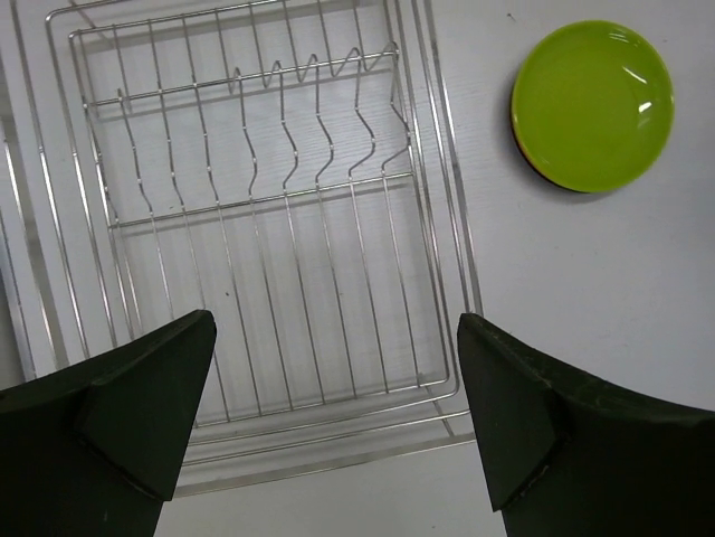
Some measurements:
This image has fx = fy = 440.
Where along the depth axis is the lime green plate, counting from the camera? No need to be exact. Use a full sentence. Write "unknown" for anything that's not in the picture.
The estimated depth of the lime green plate from the camera is 41 cm.
Camera-to-surface at <680, 393> range? No need to be exact. Tell me briefly.
The scene depth at the surface at <680, 393> is 44 cm.
